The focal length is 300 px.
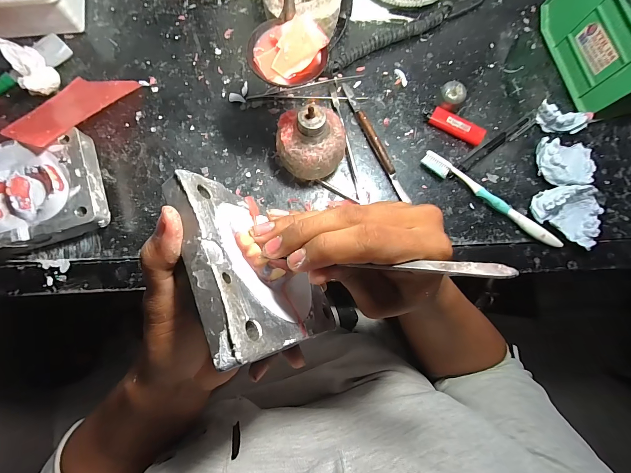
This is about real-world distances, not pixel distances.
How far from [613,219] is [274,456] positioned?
0.454 metres

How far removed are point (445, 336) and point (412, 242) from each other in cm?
19.0

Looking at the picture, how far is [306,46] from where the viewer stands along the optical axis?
10.41 inches

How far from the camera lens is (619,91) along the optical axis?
33.2 cm

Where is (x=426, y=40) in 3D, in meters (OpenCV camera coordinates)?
(0.148, -0.260, 0.393)

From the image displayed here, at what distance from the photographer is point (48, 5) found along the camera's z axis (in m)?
0.328

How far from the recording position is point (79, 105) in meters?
0.339

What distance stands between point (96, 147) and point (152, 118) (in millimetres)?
72

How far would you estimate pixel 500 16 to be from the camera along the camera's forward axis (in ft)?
1.331

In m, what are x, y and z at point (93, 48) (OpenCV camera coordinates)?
(-0.279, -0.237, 0.373)

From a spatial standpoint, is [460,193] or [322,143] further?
[460,193]

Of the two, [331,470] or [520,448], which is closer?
[331,470]

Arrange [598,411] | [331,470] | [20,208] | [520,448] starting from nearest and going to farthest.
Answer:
1. [331,470]
2. [520,448]
3. [20,208]
4. [598,411]

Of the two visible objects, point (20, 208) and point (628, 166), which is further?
point (628, 166)

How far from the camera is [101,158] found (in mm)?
347

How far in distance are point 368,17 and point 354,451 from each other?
0.496 metres

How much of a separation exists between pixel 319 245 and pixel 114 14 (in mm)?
451

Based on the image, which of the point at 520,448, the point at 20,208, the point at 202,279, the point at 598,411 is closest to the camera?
the point at 202,279

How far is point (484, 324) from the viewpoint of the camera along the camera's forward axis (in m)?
0.335

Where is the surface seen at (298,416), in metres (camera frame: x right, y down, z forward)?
(-0.015, 0.157, 0.259)

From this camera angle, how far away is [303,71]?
0.268 m

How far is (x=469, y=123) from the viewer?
360 millimetres

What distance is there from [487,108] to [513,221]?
0.151 m
